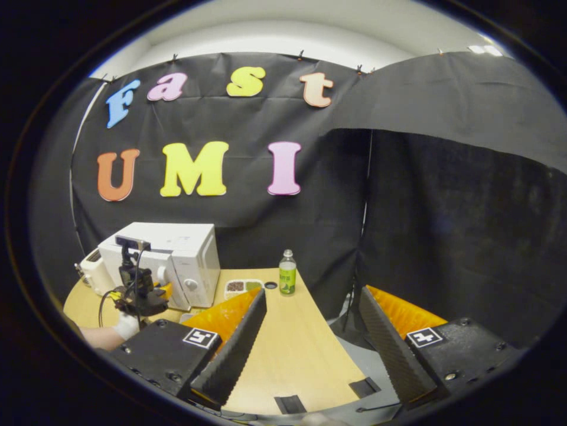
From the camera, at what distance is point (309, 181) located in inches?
37.58

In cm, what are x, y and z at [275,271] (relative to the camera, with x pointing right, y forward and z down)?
(-4.3, 86.6, 31.7)

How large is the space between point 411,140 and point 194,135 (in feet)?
3.48

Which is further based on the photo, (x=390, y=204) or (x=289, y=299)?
(x=390, y=204)

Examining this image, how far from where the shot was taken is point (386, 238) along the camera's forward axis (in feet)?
2.79

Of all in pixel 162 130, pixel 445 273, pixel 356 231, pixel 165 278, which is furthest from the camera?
pixel 356 231

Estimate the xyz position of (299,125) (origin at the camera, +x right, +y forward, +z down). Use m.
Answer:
(0.069, 0.898, -0.520)

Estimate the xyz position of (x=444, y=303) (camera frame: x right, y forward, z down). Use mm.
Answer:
(657, 484, 432)

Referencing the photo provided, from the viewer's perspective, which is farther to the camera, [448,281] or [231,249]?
[231,249]

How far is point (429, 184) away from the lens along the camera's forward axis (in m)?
0.60

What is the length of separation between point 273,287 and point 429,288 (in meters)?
0.69

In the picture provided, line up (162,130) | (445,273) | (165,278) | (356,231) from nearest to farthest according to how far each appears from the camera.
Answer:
1. (165,278)
2. (445,273)
3. (162,130)
4. (356,231)

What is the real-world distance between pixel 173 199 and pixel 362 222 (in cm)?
105.9

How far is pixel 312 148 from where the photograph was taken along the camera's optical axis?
92.2 cm

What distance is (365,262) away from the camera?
992 mm

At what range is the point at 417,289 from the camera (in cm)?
63.8

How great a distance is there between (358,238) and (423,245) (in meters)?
0.45

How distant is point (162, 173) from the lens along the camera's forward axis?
2.656ft

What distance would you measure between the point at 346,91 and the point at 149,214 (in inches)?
53.23

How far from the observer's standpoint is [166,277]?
455mm

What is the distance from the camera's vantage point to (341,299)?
3.951 ft

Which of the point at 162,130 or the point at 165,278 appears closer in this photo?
the point at 165,278

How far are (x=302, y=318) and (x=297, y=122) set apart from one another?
100.1 cm
